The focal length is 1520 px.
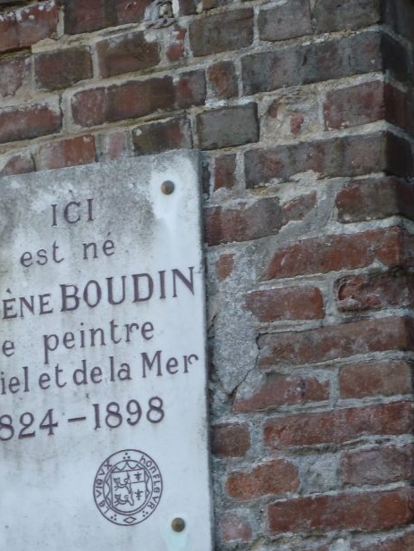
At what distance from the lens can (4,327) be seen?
3.28 m

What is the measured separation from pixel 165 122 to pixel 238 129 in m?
0.17

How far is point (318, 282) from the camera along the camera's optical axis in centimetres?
310

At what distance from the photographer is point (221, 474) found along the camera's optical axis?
10.1ft

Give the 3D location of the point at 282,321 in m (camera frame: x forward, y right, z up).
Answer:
(3.11, 0.15, -0.09)

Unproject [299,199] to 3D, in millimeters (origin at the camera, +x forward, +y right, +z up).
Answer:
(3142, 190, 157)

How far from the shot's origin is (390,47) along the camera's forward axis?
10.5 ft

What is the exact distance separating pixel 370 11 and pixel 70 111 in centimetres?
69

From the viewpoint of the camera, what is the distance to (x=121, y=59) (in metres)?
3.34

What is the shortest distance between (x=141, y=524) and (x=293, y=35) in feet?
3.51

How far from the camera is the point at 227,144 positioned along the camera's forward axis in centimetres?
322

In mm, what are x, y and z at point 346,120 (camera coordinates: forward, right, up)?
(3147, 288, 321)

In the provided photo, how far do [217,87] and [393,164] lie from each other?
1.38 feet

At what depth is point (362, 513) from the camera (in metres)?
2.96

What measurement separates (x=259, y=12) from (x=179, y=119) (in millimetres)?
285

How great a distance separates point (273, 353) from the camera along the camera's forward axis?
3.10m

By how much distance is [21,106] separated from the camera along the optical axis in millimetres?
3403

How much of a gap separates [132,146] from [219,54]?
272 millimetres
